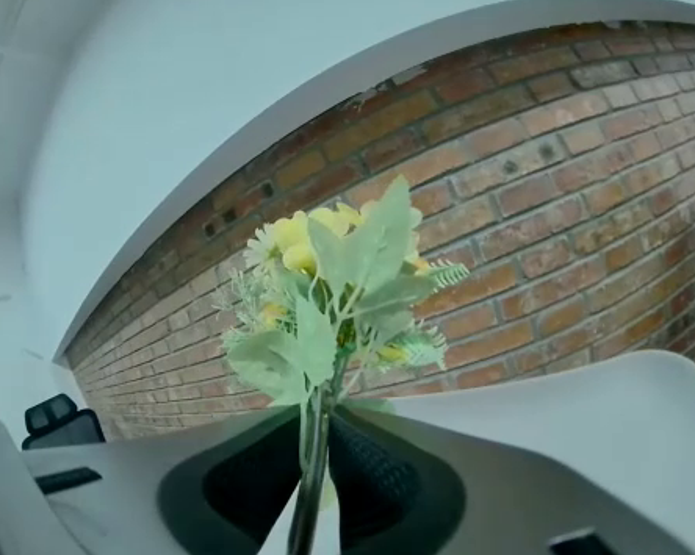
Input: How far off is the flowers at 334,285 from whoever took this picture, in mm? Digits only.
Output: 109
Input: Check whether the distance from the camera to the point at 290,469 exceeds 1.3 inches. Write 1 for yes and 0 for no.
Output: 1
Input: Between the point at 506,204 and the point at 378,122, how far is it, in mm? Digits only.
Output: 271
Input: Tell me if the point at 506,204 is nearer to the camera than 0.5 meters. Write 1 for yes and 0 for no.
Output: 1
